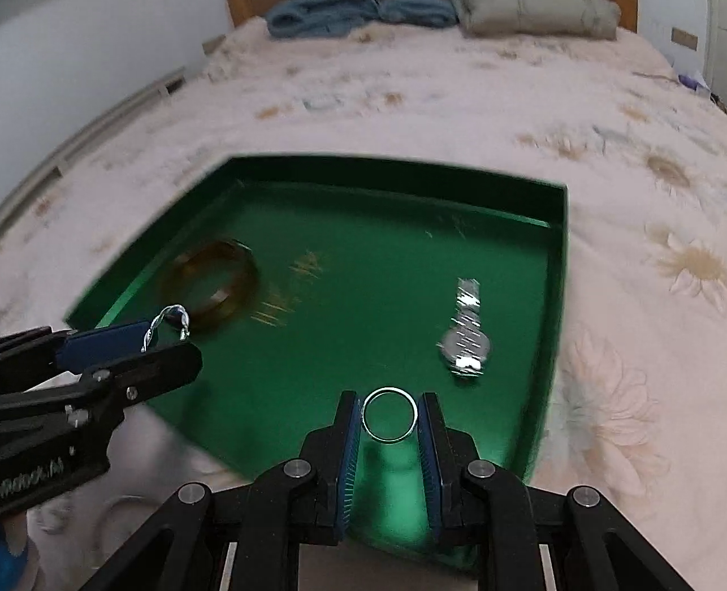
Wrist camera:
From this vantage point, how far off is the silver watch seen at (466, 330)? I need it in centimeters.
15.9 centimeters
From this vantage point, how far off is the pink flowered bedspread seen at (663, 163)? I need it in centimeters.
24.1 centimeters
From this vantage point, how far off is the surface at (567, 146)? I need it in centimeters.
27.7 centimeters
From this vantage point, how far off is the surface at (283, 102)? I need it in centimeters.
53.6 centimeters
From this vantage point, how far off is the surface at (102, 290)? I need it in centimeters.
21.9 centimeters
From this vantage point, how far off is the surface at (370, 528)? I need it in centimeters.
11.4 centimeters
